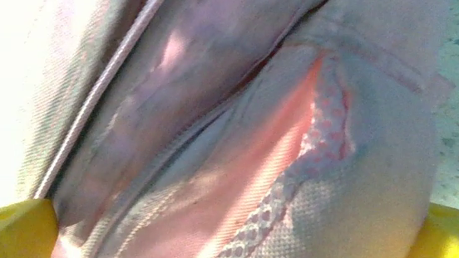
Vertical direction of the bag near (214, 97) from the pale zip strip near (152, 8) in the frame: down
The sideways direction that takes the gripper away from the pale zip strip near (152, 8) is right.
